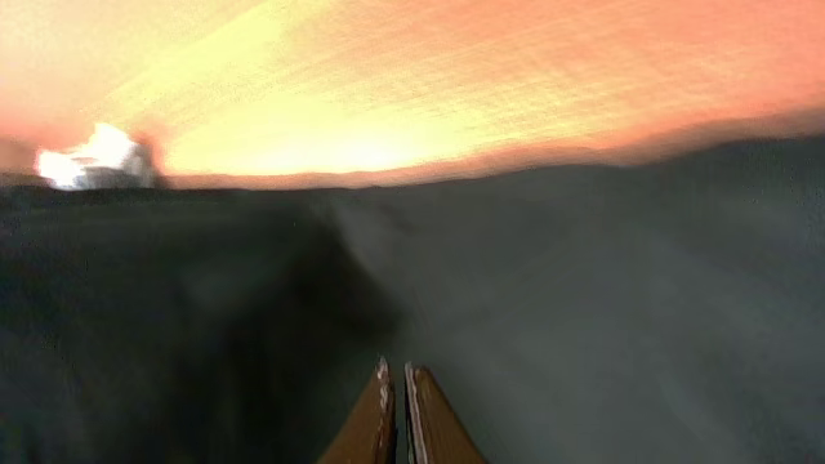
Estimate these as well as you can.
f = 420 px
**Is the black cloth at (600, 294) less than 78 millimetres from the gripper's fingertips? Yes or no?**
No.

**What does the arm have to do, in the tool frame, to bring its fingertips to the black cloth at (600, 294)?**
Right: 80 millimetres; down: 26 millimetres; forward: 78 millimetres.

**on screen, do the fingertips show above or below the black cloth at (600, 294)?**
Below.

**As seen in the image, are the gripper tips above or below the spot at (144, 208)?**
Below.

